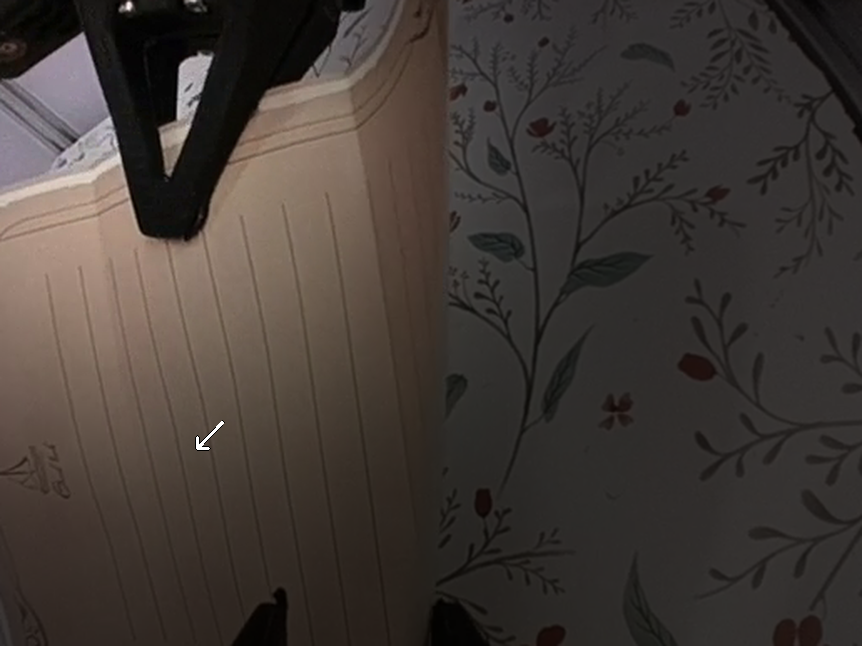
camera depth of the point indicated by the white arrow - 6.1 inches
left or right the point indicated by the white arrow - left
